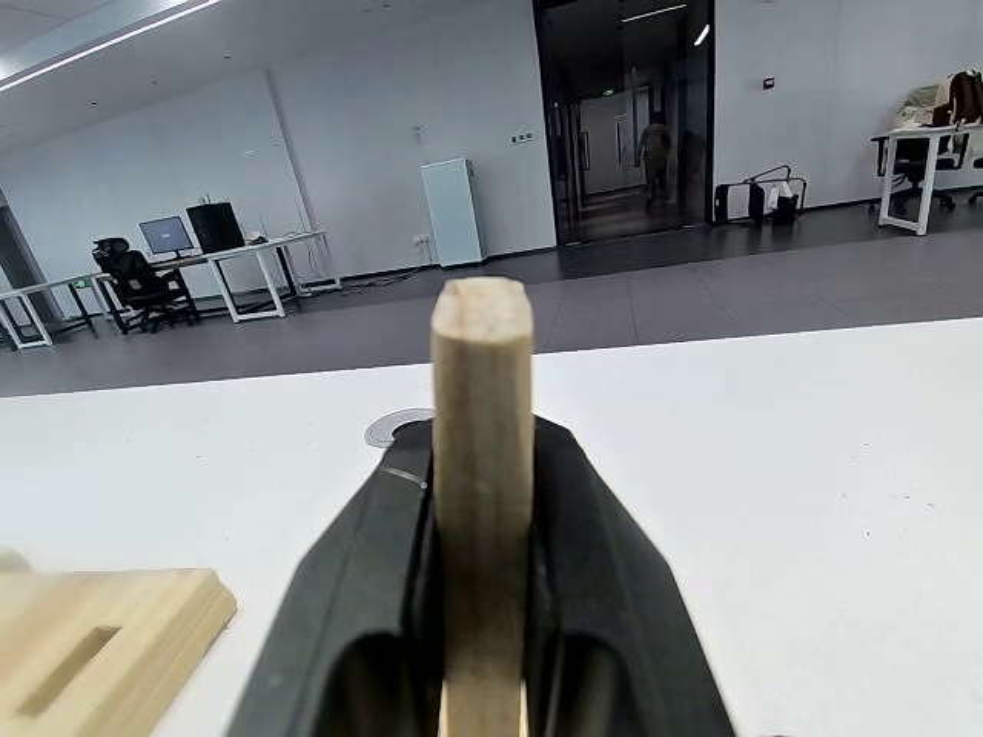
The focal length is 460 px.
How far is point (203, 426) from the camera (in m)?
0.417
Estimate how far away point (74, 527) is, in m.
0.297
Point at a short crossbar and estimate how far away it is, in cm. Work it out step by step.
Pixel: (481, 444)
Opposite edges: (433, 506), (532, 506)
Apparent size = 532 − 433 = 99 px
True size ≈ 1.2 cm
Distance = focal length × true size ÷ apparent size = 460 × 1.2 ÷ 99 = 5.6 cm
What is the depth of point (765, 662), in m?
0.153
